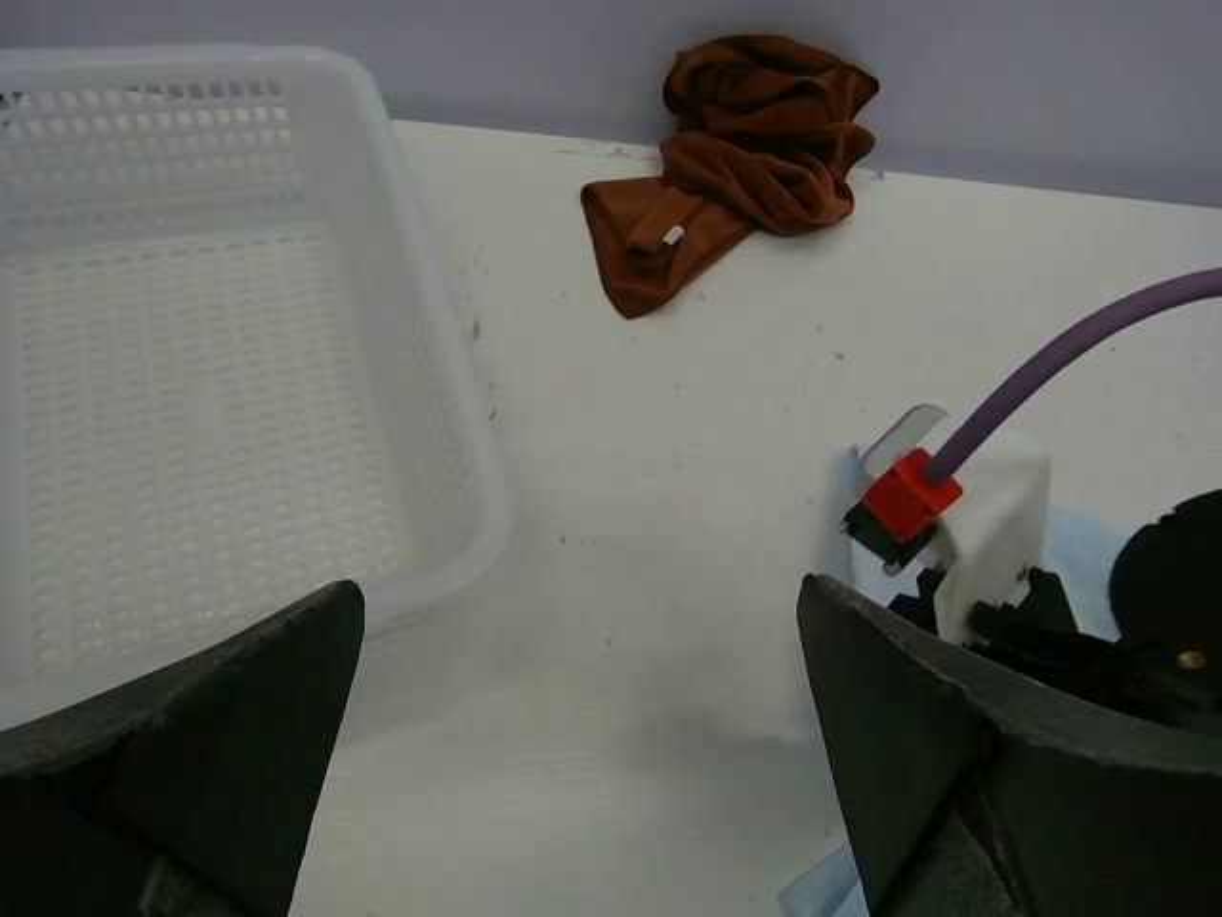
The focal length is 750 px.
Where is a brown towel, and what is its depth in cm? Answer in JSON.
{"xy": [766, 144], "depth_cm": 55.6}
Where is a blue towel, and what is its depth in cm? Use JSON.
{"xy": [1083, 545], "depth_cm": 49.0}
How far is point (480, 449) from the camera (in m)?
0.326
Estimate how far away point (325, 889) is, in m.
0.322
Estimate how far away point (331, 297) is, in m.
0.469
